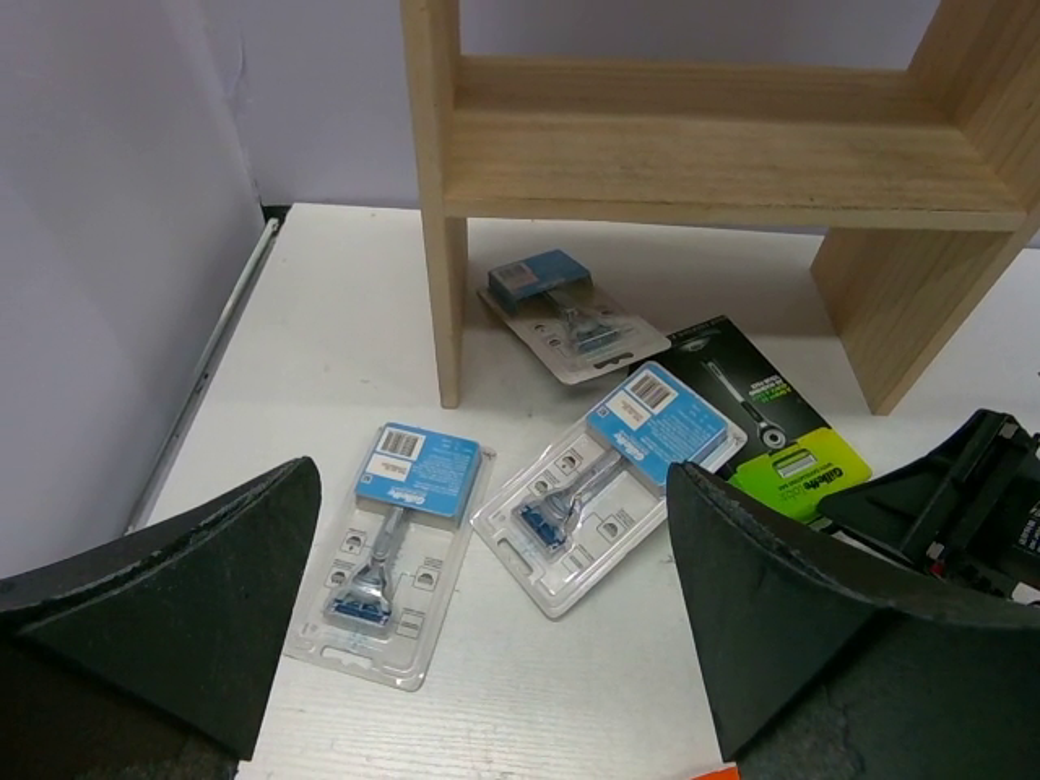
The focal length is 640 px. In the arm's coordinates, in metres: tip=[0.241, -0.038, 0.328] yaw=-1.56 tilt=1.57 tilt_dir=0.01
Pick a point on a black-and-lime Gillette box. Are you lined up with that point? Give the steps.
Black-and-lime Gillette box: pixel (797, 462)
Going straight down, the gripper lands at: (493, 750)
Offset right in the image ≈ 0.218 m
Offset up in the image ≈ 0.184 m
Image right, in the arm's axes = (cos(yaw), sin(yaw)) = (cos(-1.56), sin(-1.56)) = (0.011, -1.000)
Image up, in the arm's axes = (-sin(yaw), cos(yaw)) = (1.000, 0.011)
Move = offset right × image right + offset up × image up = 0.218 × (0.011, -1.000) + 0.184 × (1.000, 0.011) = (0.186, -0.216) m
Target = tip + move = (0.241, -0.038) + (0.186, -0.216) = (0.427, -0.254) m
Distance to move = √(0.186² + (-0.216)²) = 0.285 m
Lined up (within 0.02 m)? 0.285 ≥ 0.02, so no
